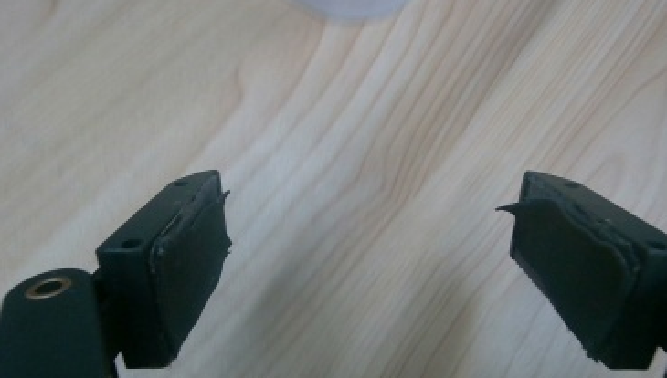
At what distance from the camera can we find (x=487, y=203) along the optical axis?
129 millimetres

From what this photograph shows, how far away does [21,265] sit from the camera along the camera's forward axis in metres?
0.13

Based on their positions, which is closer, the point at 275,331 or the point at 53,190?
the point at 275,331

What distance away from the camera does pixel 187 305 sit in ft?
0.25

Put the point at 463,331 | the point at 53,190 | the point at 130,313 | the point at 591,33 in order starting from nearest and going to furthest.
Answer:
the point at 130,313 → the point at 463,331 → the point at 53,190 → the point at 591,33

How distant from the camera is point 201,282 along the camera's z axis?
0.09 m

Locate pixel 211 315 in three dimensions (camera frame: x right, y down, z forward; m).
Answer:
(-0.036, 0.038, 0.117)

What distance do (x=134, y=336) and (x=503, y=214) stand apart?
0.356ft

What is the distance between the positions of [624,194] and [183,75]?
0.535 feet

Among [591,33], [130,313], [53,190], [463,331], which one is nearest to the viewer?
[130,313]

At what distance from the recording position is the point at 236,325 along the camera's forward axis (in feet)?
0.38

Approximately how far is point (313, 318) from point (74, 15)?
0.17 m

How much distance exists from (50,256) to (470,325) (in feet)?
0.44

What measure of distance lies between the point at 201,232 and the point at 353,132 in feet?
0.24

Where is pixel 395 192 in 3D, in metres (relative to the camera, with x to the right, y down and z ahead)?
(0.021, 0.001, 0.132)

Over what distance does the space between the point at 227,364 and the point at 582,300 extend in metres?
0.09

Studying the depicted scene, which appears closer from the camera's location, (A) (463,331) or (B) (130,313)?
(B) (130,313)

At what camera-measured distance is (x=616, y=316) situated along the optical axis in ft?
0.22

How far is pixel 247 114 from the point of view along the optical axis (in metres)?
0.15

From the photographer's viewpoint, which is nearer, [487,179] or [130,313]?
[130,313]

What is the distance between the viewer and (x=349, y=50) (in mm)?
158

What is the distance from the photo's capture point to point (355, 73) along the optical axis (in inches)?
6.03

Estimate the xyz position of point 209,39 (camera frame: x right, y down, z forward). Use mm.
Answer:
(-51, -61, 164)
